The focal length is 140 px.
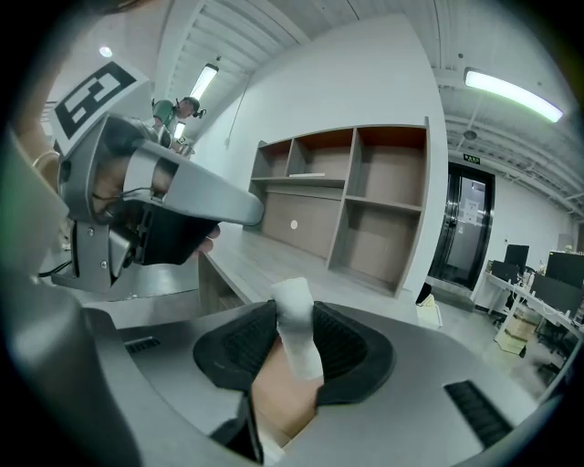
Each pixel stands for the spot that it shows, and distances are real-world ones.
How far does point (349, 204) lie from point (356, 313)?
496 mm

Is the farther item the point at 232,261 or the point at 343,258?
the point at 343,258

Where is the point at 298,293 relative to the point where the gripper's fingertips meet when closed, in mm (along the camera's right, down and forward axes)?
(11, -4, 3)

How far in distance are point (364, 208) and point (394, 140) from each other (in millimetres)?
302

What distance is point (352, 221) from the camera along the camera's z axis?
0.562 meters

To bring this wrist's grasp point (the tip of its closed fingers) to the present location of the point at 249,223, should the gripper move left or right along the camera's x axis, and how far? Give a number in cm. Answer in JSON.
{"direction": "left", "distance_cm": 3.1}

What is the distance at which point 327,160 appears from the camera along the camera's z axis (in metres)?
0.637

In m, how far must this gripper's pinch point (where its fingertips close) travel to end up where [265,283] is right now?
0.238

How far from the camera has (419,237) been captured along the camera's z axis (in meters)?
0.319

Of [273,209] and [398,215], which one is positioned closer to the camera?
[398,215]

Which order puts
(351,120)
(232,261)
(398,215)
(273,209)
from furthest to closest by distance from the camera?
(273,209)
(351,120)
(398,215)
(232,261)

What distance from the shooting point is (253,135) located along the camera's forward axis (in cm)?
106.0

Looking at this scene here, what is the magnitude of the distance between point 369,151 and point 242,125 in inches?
55.14

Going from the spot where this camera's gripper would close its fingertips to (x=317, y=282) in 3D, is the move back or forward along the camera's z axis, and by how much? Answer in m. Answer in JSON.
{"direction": "forward", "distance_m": 0.278}

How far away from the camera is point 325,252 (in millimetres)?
646

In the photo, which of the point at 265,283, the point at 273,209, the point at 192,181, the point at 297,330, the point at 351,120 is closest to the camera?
the point at 192,181

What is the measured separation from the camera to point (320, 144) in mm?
615

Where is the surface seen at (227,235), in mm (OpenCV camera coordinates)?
(-347, 9, 679)

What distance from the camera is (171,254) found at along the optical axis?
0.101 m

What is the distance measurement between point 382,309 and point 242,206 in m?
0.381

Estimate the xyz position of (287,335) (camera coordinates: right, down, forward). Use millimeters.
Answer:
(-6, 88, 105)

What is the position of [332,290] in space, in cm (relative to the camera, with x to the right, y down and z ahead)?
(10.3, 15.2, 35.1)

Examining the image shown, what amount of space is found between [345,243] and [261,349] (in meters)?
0.561

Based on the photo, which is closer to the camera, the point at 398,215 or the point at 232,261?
the point at 232,261

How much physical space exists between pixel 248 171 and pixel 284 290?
1.184 meters

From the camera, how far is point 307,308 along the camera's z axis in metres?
0.108

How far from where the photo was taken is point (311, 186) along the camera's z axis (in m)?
0.679
